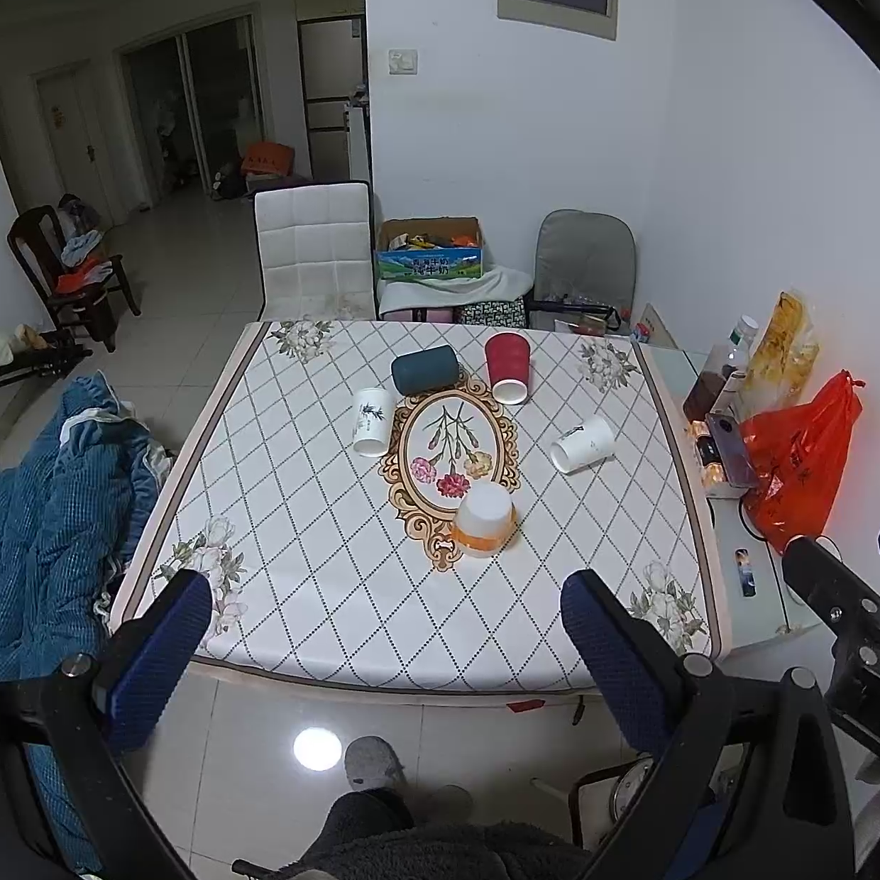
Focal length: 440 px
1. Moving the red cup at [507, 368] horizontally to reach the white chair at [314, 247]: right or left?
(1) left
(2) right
(1)
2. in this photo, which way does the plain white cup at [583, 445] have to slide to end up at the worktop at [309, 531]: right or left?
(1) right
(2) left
(2)
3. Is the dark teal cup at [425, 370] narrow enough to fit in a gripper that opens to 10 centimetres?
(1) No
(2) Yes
(2)
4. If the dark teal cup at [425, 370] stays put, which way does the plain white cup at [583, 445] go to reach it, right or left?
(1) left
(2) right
(1)
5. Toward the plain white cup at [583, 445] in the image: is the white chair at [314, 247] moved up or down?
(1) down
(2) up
(1)
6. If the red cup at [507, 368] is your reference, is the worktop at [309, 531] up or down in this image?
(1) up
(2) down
(2)
